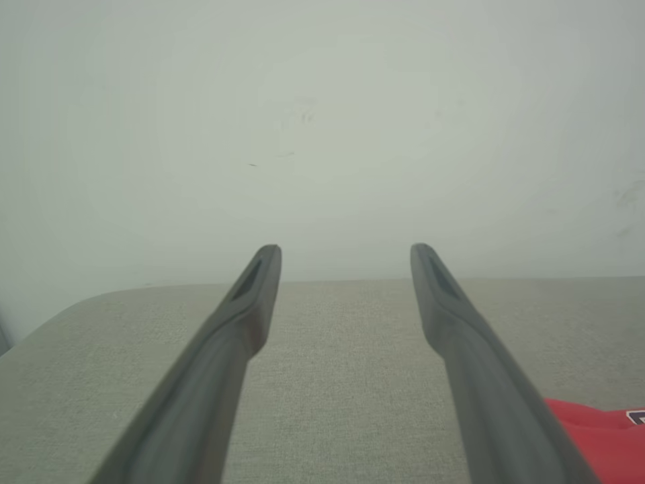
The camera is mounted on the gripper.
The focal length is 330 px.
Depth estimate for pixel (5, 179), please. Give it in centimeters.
I'd estimate 68.2cm.
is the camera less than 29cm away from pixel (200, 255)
No
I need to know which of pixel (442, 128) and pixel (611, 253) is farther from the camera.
Pixel (611, 253), by depth.
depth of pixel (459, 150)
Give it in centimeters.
Looks like 64.2cm.
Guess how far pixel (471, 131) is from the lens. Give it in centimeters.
I'd estimate 62.8cm.
